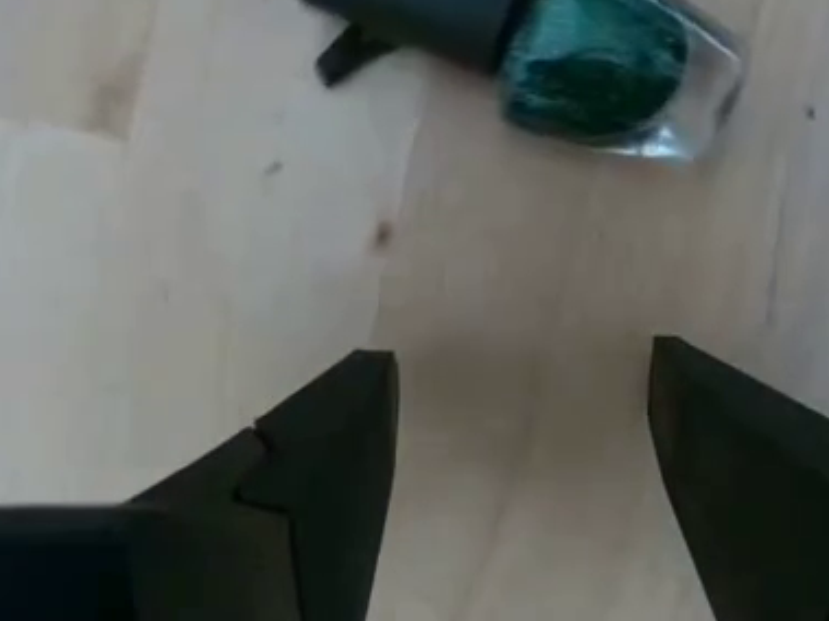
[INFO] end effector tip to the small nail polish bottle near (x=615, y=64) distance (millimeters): 46
